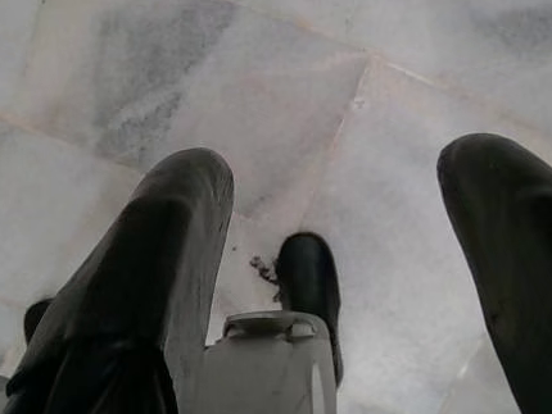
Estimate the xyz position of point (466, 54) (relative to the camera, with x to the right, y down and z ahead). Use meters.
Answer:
(0.231, -0.186, 0.625)

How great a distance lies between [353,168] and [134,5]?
351 millimetres

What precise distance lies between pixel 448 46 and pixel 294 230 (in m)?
0.294

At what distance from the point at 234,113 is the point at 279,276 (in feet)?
0.694

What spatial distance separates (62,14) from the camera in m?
0.667

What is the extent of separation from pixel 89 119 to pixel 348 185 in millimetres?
346

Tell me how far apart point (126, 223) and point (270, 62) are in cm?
60.3

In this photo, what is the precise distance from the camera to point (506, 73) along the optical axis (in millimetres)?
624

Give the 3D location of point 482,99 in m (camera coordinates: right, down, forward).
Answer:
(0.250, -0.131, 0.629)

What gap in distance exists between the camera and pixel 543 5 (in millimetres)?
612

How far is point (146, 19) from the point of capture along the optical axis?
2.154 ft

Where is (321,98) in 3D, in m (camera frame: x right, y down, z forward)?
(0.056, -0.136, 0.643)

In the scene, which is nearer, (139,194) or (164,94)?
(139,194)

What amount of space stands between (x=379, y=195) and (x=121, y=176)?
0.331 meters

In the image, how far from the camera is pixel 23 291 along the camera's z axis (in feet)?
2.314

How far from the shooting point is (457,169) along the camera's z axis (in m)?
0.097

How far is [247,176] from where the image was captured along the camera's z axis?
66.1 centimetres

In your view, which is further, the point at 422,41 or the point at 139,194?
the point at 422,41

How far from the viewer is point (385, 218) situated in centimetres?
64.8

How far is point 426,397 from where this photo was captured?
2.184ft
